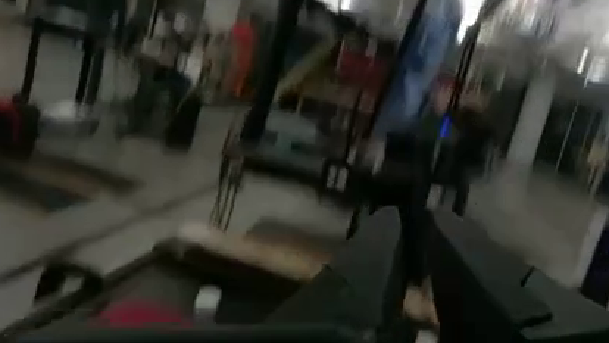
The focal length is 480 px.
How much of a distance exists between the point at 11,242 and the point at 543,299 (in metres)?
2.389

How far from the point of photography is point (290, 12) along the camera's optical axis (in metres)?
1.004

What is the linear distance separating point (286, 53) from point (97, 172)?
2.113 m

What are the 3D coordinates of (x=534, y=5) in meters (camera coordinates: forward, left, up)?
(2.539, -1.326, 0.960)

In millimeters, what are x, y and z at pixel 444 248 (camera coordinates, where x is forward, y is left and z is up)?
(88, -27, -14)

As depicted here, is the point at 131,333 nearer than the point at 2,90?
Yes

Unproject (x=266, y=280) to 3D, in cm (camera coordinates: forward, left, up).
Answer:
(71.1, 5.1, -15.6)

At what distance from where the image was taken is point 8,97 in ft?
10.449

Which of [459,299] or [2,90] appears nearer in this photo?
[459,299]

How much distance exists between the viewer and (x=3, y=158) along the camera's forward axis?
281.1 cm

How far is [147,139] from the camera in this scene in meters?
3.445

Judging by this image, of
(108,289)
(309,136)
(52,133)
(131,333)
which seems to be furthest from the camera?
(52,133)

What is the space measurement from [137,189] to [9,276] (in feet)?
2.902

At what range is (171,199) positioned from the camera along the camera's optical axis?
8.814 feet

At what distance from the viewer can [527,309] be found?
0.194ft

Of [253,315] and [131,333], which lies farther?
[253,315]

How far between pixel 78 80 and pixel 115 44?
0.391 meters

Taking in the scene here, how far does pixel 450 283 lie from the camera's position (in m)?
0.086

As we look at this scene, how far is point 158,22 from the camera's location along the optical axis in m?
3.569

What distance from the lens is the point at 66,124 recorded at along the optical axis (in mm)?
3416

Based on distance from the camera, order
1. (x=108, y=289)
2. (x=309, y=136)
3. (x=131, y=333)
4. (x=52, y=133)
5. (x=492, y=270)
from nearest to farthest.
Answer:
(x=131, y=333)
(x=492, y=270)
(x=108, y=289)
(x=309, y=136)
(x=52, y=133)

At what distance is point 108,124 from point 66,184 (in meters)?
1.064

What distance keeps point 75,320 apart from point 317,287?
58.2 centimetres
